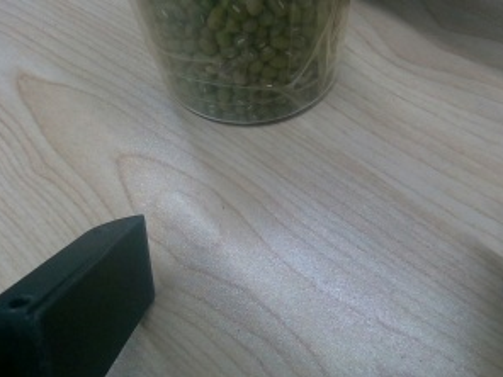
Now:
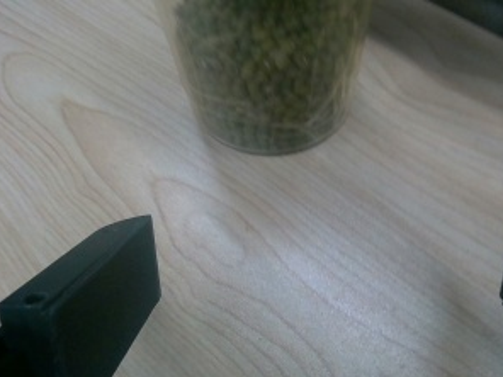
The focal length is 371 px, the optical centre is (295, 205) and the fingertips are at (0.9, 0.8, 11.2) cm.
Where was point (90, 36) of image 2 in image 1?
[51, 5]
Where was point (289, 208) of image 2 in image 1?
[272, 182]
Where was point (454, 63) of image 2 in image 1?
[452, 24]
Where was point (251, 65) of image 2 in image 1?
[219, 11]
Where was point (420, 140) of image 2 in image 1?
[417, 105]
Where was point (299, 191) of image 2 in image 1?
[283, 164]
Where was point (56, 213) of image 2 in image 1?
[8, 195]
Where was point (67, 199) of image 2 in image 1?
[20, 180]
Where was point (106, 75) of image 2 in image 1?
[67, 46]
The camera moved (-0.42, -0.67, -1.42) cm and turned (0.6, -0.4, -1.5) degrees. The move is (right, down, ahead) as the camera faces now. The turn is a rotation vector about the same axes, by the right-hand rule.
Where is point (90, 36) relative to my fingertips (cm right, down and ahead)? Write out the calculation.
Match in image 1: (51, 5)
Lens distortion: small
Corrected for the turn = (51, 5) rotated by (-0.6, 0.4, 1.5) degrees = (61, 5)
Parallax in y = 5 - 36 = -31 px
Pixels from centre = 5 - 205 = -200 px
Depth = (focal length × move down - pixels from centre × move ahead) / parallax = (371 × (-0.67) - (-200) × (-1.42)) / (-31) = (-248.57 - 284) / (-31) = -532.57 / (-31) = 17.2 cm
Right of the camera = (x - centre x) × depth / focal length = (90 - 295) × 17.2 / 371 = -9.5 cm
Down from the camera = (y - centre y) × depth / focal length = (36 - 205) × 17.2 / 371 = -7.8 cm
Offset = (right, down, depth) - fingertips = (-9.5, -7.8, 17.2) - (0.9, 0.8, 11.2) = (-10.4, -8.6, 6.0) cm
Would closing now pinch that exact spot? no
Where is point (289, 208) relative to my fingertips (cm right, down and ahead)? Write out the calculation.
Match in image 1: (272, 182)
Lens distortion: small
Corrected for the turn = (272, 182) rotated by (-0.6, 0.4, 1.5) degrees = (275, 185)
Parallax in y = 185 - 208 = -23 px
Pixels from centre = 185 - 205 = -20 px
Depth = (focal length × move down - pixels from centre × move ahead) / parallax = (371 × (-0.67) - (-20) × (-1.42)) / (-23) = (-248.57 - 28.4) / (-23) = -276.97 / (-23) = 12.0 cm
Right of the camera = (x - centre x) × depth / focal length = (289 - 295) × 12.0 / 371 = -0.2 cm
Down from the camera = (y - centre y) × depth / focal length = (208 - 205) × 12.0 / 371 = 0.1 cm
Offset = (right, down, depth) - fingertips = (-0.2, 0.1, 12.0) - (0.9, 0.8, 11.2) = (-1.1, -0.7, 0.8) cm
Would closing now pinch that exact spot? maybe
